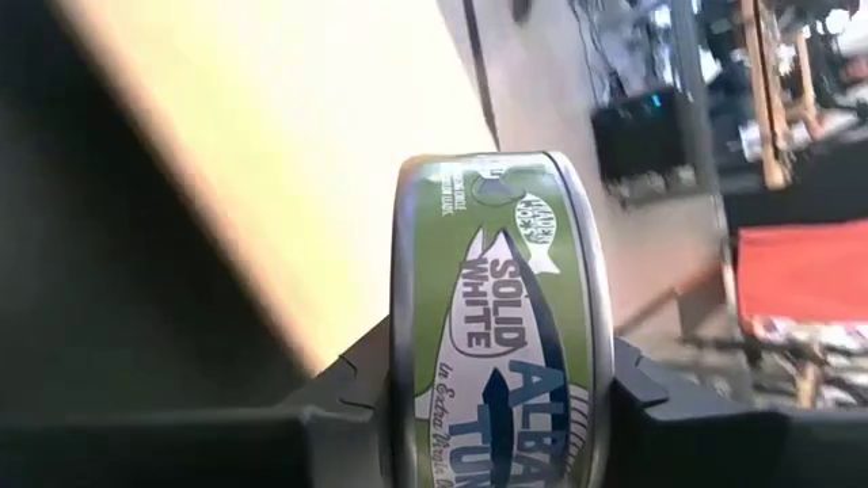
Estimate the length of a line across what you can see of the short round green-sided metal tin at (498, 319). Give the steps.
Physical size ≈ 3.7 cm
Opposite edges: (393, 320), (610, 318)
Size in pixels = sqrt((610 - 393)^2 + (320 - 318)^2) = 217 px
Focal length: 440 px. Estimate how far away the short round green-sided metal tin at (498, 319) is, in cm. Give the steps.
Distance from the camera = focal length * physical size / size in pixels = 440 * 3.7 / 217 = 7.5 cm
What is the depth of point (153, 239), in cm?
29.0
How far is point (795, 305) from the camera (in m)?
3.605
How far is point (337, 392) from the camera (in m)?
0.062
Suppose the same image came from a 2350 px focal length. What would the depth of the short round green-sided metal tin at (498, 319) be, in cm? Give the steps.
Distance from the camera = focal length * physical size / size in pixels = 2350 * 3.7 / 217 = 40.1 cm
